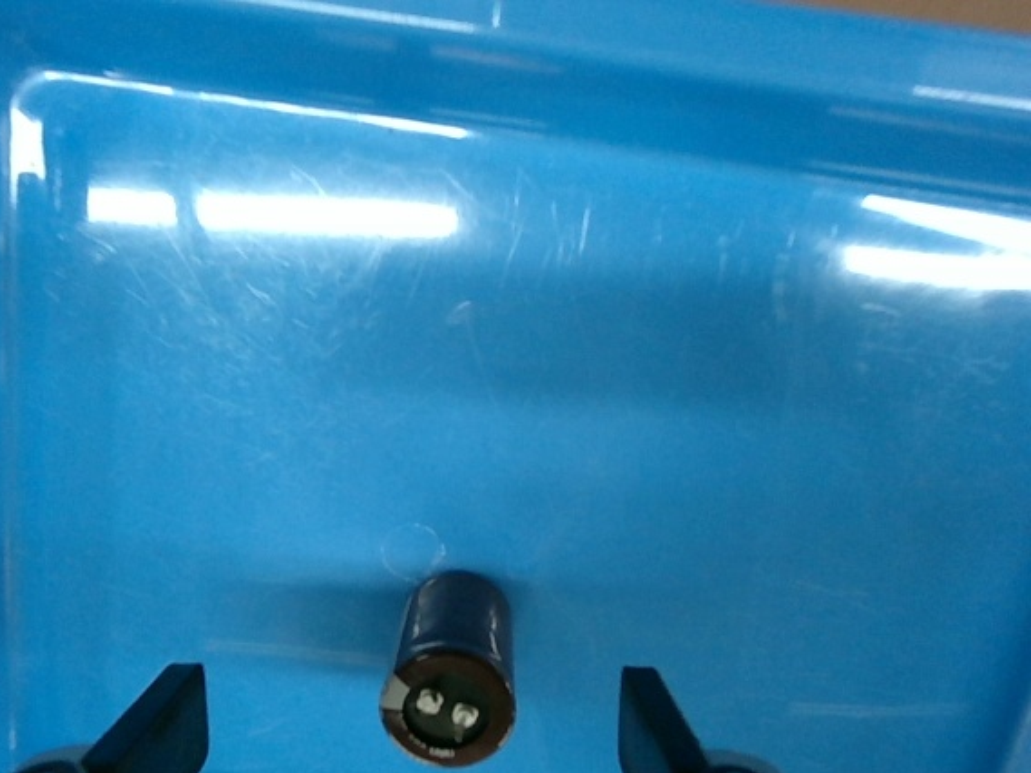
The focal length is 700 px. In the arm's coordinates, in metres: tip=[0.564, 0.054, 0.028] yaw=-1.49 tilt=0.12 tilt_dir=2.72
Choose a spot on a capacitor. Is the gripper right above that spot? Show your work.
Capacitor: pixel (455, 654)
Going straight down, the gripper lands at: (412, 707)
Offset right in the picture ≈ 0.010 m
Offset up in the picture ≈ 0.017 m
Picture right, in the arm's axes = (cos(yaw), sin(yaw)) = (cos(-1.49), sin(-1.49)) = (0.081, -0.997)
Picture up, in the arm's axes = (-sin(yaw), cos(yaw)) = (0.997, 0.081)
Move = offset right · picture right + offset up · picture up = 0.010 · (0.081, -0.997) + 0.017 · (0.997, 0.081) = (0.018, -0.009) m
New position = tip + move = (0.564, 0.054) + (0.018, -0.009) = (0.582, 0.045) m
Length of the move = √(0.018² + (-0.009)²) = 0.02012 m
Lined up (within 0.02 m)? 0.02012 ≥ 0.02, so no
